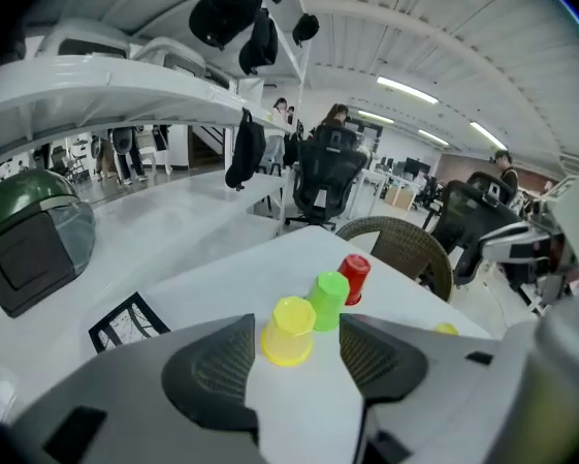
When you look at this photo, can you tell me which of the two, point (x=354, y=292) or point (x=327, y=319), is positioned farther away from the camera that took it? point (x=354, y=292)
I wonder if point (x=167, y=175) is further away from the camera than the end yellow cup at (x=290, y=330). yes
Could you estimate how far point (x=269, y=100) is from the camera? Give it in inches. around 151.2 inches
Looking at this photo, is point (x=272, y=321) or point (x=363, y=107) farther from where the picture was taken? point (x=363, y=107)
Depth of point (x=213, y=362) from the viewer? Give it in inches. around 2.1 inches
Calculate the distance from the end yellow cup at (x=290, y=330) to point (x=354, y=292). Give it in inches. around 6.1 inches
